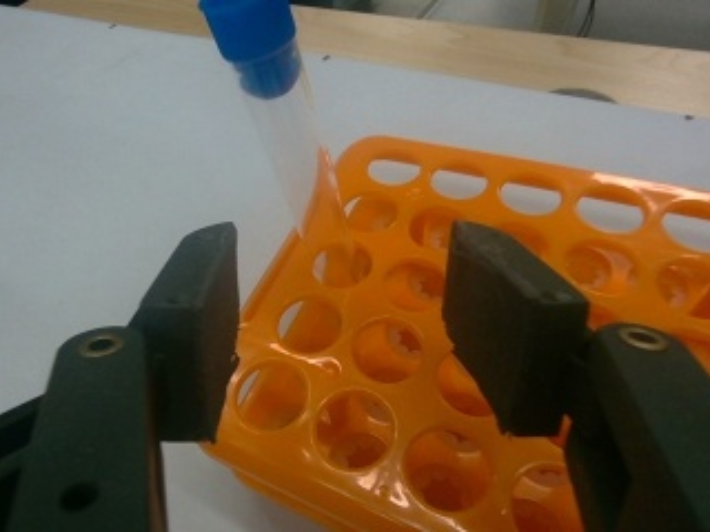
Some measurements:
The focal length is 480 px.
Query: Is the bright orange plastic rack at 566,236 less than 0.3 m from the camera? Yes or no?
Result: yes
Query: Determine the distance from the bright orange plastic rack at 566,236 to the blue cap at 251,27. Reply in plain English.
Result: ~0.104 m
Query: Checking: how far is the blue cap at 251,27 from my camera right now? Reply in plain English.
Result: About 0.086 m.
